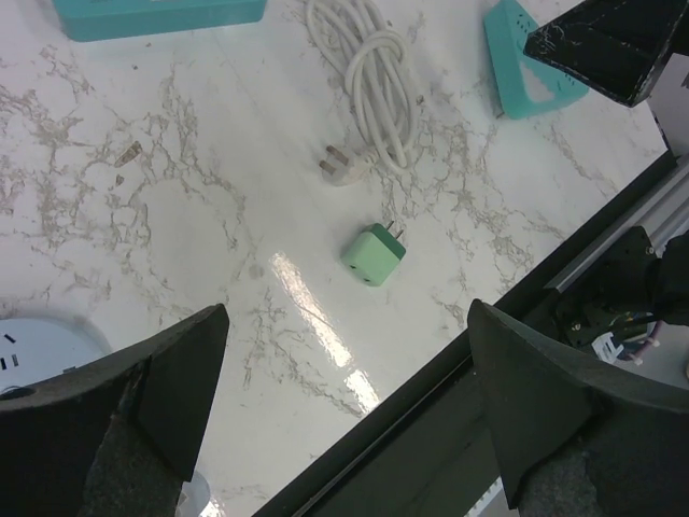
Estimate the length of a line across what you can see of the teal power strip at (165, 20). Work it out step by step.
Real size ≈ 15.1 cm
Edges: (60, 20), (258, 20)
Size in pixels = 258 - 60 = 198 px
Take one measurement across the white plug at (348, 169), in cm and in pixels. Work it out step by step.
Real size ≈ 2.9 cm
Edges: (348, 184), (349, 150)
Size in pixels = √((349 - 348)² + (184 - 150)²) = 34 px
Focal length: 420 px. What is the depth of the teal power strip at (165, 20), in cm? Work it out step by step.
Depth = focal length × real size / size in pixels = 420 × 15.1 / 198 = 32.0 cm
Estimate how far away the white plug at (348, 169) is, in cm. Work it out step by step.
Depth = focal length × real size / size in pixels = 420 × 2.9 / 34 = 35.8 cm
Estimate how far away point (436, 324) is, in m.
0.428
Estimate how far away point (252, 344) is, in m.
0.355
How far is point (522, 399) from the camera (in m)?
0.102
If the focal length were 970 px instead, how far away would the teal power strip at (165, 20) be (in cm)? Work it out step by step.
Depth = focal length × real size / size in pixels = 970 × 15.1 / 198 = 74.0 cm
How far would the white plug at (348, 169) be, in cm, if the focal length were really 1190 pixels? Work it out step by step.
Depth = focal length × real size / size in pixels = 1190 × 2.9 / 34 = 101.5 cm
